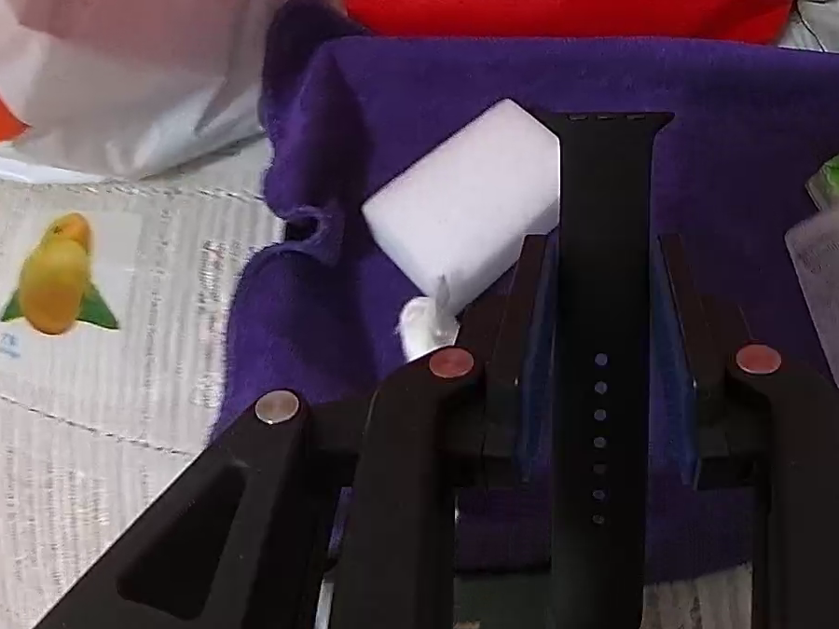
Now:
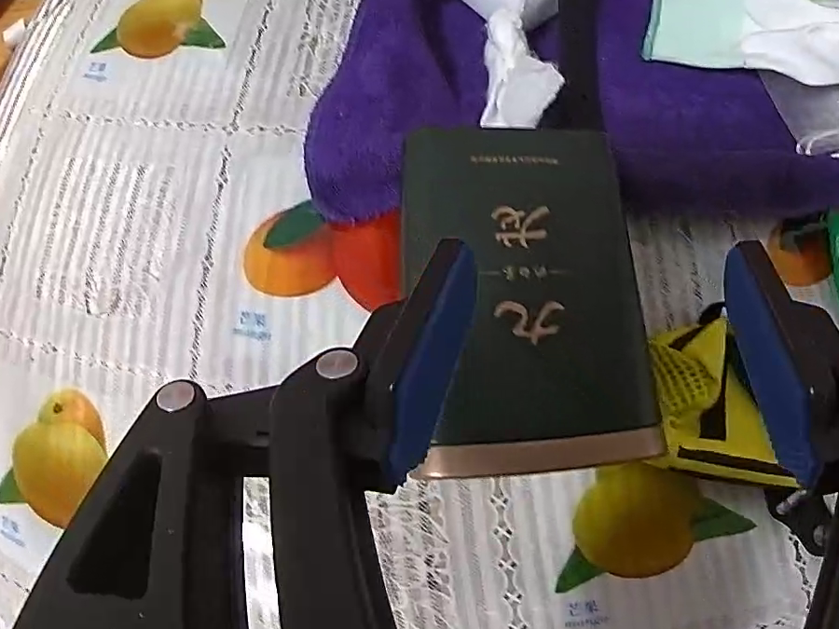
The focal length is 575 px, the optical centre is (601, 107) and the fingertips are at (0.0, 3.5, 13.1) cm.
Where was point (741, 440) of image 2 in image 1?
out of view
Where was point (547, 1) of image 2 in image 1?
[492, 258]
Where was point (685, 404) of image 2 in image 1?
out of view
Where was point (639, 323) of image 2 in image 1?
out of view
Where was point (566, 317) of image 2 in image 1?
out of view
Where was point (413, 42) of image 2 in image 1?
[300, 363]
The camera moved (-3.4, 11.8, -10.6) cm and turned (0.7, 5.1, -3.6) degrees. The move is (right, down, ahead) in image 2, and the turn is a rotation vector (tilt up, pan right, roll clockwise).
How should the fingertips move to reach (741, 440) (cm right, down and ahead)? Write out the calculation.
In image 1: out of view, so can't triangulate
Depth by eye: about 19.3 cm
Right of the camera: about 5.5 cm
Down from the camera: about 13.1 cm
From the fingertips = (right, down, depth) - fingertips = (5.5, 13.1, 19.3) - (0.0, 3.5, 13.1) = (5.5, 9.6, 6.2) cm
Between the fingers? no
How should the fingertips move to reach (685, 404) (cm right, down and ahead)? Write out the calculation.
In image 1: out of view, so can't triangulate
Depth by eye: about 19.6 cm
Right of the camera: about 3.2 cm
Down from the camera: about 11.3 cm
From the fingertips = (right, down, depth) - fingertips = (3.2, 11.3, 19.6) - (0.0, 3.5, 13.1) = (3.2, 7.8, 6.5) cm
Between the fingers? no
